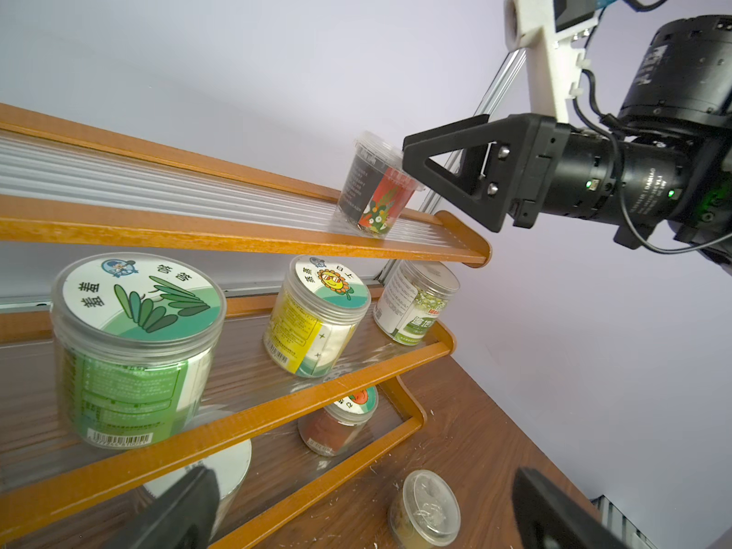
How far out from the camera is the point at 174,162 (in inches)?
7.94

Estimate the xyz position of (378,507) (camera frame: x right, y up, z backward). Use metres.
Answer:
(0.016, -0.284, -0.387)

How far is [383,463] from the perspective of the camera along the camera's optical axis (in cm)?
44.1

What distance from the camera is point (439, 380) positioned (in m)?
0.658

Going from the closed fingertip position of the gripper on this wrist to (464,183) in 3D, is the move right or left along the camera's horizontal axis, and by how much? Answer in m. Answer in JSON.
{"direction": "right", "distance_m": 0.070}

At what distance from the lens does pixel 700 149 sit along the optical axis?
8.37 inches

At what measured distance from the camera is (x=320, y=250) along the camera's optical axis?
21.0 cm

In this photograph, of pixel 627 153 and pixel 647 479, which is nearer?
pixel 627 153

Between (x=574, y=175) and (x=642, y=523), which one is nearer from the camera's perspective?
(x=574, y=175)

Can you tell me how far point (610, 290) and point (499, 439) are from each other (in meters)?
0.356

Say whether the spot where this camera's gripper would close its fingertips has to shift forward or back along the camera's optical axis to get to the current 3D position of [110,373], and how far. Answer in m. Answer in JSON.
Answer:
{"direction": "forward", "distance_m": 0.065}

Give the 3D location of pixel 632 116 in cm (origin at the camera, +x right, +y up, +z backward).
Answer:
(18.6, 10.2, -22.4)

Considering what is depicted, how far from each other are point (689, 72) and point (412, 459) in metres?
0.488

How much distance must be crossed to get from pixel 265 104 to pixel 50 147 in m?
0.354

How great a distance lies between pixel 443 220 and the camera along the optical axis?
0.436 metres

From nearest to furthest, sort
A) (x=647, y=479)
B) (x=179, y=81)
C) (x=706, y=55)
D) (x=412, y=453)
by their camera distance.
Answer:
1. (x=706, y=55)
2. (x=179, y=81)
3. (x=412, y=453)
4. (x=647, y=479)

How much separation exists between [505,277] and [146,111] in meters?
0.726

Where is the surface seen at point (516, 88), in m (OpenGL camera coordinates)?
(0.343, 0.396, -0.731)

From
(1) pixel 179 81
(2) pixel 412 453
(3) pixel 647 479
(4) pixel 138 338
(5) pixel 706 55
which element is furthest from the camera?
(3) pixel 647 479

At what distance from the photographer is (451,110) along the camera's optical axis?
730mm

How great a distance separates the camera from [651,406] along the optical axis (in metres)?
0.587

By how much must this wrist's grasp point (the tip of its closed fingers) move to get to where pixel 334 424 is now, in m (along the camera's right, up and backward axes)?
(-0.036, -0.116, -0.273)

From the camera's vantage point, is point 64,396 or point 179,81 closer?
point 64,396

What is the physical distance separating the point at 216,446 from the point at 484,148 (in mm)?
266

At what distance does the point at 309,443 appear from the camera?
1.276ft

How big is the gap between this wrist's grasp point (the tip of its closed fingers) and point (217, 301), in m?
0.149

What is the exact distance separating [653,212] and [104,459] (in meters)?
0.388
